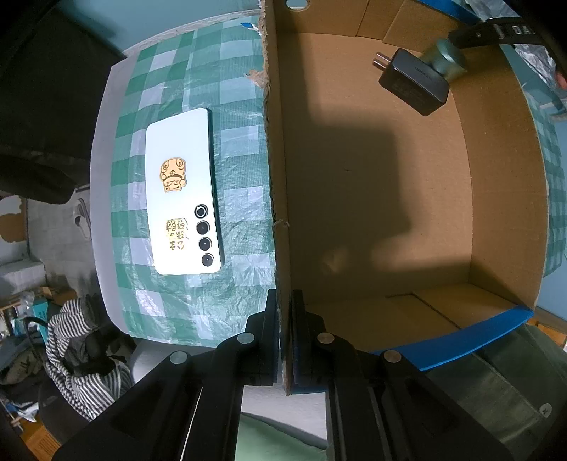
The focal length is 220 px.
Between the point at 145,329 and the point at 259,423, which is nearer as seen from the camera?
the point at 145,329

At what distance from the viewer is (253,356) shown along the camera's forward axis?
0.08m

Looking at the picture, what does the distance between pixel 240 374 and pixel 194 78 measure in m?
0.26

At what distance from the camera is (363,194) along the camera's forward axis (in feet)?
0.61

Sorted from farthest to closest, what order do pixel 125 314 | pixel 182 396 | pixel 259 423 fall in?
pixel 259 423 → pixel 125 314 → pixel 182 396

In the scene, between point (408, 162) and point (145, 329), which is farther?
point (145, 329)

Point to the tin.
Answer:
(444,60)

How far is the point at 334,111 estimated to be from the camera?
0.578 ft

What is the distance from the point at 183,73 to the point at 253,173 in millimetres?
156

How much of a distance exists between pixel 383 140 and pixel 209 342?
0.897ft

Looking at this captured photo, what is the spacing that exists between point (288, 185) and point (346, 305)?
12.0 cm

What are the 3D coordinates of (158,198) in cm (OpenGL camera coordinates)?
(-12.2, 4.0, -18.8)

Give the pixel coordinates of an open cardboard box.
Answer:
(503,184)

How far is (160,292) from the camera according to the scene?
0.20 meters

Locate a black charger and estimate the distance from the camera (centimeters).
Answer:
(413,83), 13.6 centimeters

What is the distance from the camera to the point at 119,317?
0.688 feet

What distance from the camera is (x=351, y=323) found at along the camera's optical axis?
0.502 ft

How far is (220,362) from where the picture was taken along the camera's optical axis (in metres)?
0.06

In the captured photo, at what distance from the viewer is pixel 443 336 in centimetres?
10.4

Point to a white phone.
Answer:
(182, 193)

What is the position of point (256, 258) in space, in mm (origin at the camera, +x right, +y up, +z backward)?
(-24, -18, -196)
